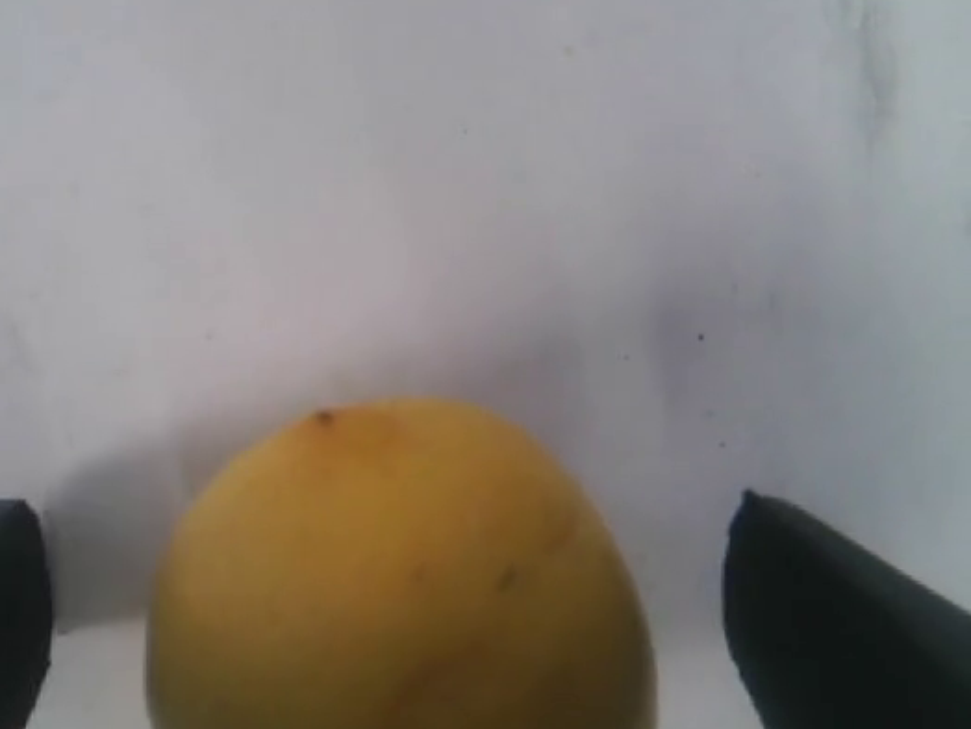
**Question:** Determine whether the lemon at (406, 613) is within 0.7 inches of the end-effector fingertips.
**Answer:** No.

